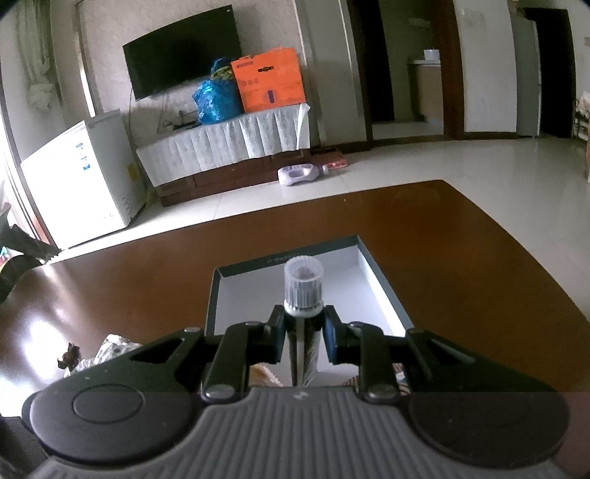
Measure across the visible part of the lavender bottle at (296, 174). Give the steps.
Actual size ≈ 35.3 cm
Edge pixels: (278, 177), (328, 169)
Size in the image = √((328 − 278)² + (177 − 169)²) = 51 px
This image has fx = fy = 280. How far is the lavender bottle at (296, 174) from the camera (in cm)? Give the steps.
Depth = focal length × actual size ÷ size in the image = 280 × 35.3 ÷ 51 = 193.8 cm
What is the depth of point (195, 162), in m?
1.83
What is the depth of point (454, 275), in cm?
30.3
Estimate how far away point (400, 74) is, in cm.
304.1
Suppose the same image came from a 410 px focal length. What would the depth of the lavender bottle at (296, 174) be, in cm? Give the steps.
Depth = focal length × actual size ÷ size in the image = 410 × 35.3 ÷ 51 = 283.8 cm
